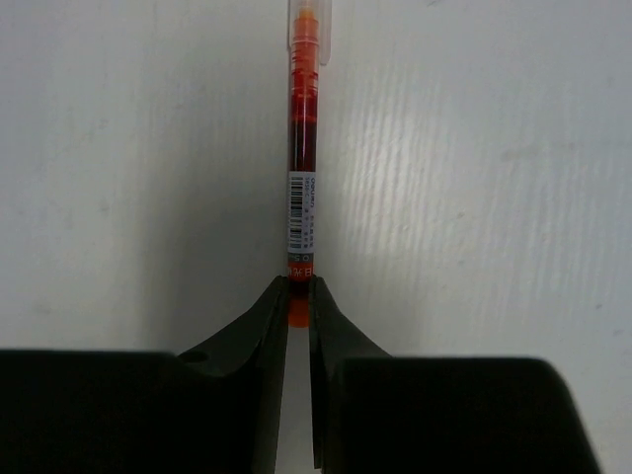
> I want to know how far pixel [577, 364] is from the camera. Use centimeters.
Roughly 15.6 centimeters.
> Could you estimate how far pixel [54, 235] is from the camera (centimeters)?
Roughly 14.8 centimeters.
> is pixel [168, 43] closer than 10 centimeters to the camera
No.
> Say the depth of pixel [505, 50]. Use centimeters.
Roughly 14.0 centimeters.
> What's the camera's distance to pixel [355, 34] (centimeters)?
Roughly 13.8 centimeters.
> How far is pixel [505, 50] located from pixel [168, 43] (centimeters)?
Roughly 12.2 centimeters.
